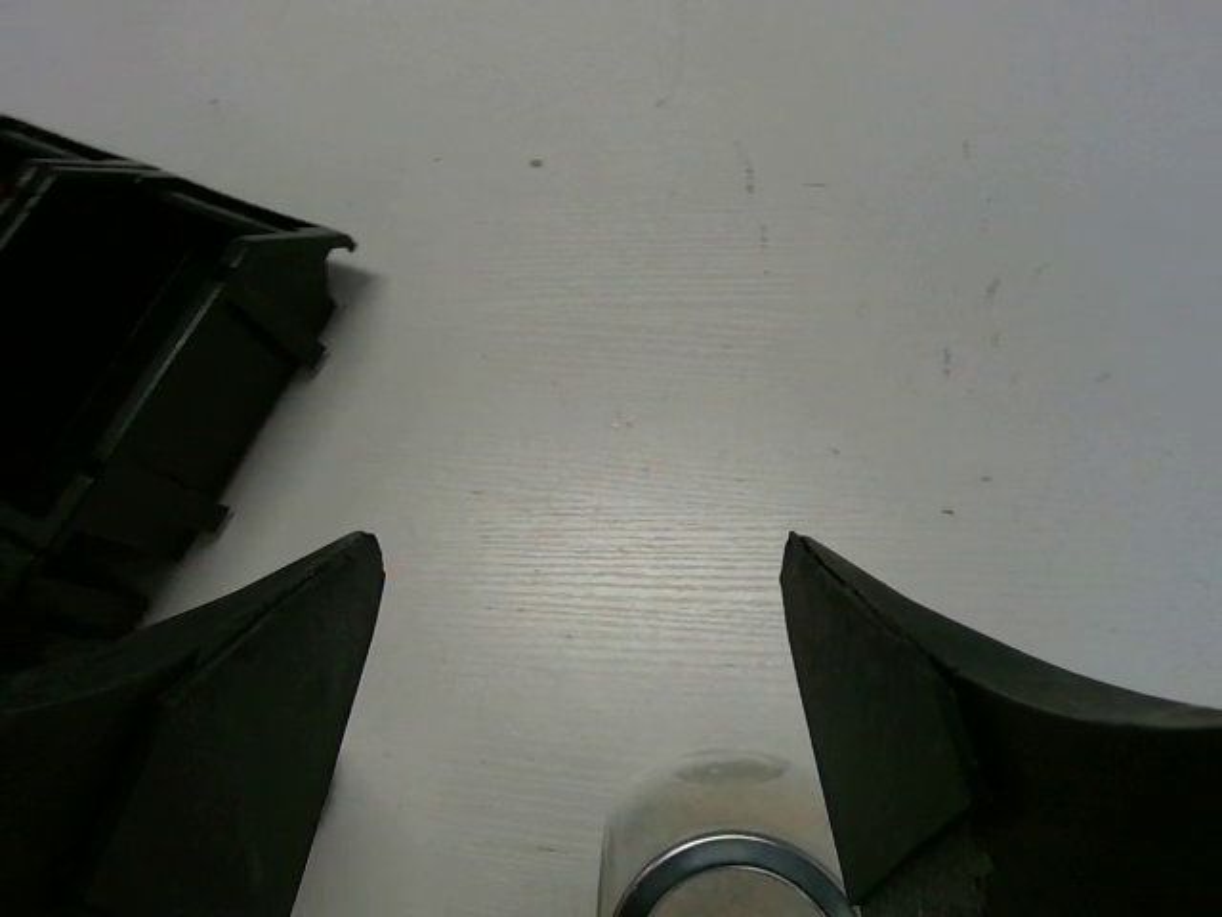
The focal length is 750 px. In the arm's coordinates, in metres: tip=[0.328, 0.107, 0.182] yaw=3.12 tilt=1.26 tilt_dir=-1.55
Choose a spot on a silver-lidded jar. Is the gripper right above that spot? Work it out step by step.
Silver-lidded jar: pixel (722, 831)
Going straight down, the gripper lands at: (652, 658)
Gap right in the image ≈ 0.025 m
Gap up in the image ≈ -0.055 m
Image right, in the arm's axes = (cos(yaw), sin(yaw)) = (cos(3.12), sin(3.12)) = (-1.000, 0.022)
Image up, in the arm's axes = (-sin(yaw), cos(yaw)) = (-0.022, -1.000)
Move = gap right × image right + gap up × image up = 0.025 × (-1.000, 0.022) + (-0.055) × (-0.022, -1.000) = (-0.024, 0.056) m
Goal = tip + move = (0.328, 0.107) + (-0.024, 0.056) = (0.304, 0.163) m
Distance to move = √((-0.024)² + 0.056²) = 0.061 m
Lined up (within 0.02 m)? 0.061 ≥ 0.02, so no
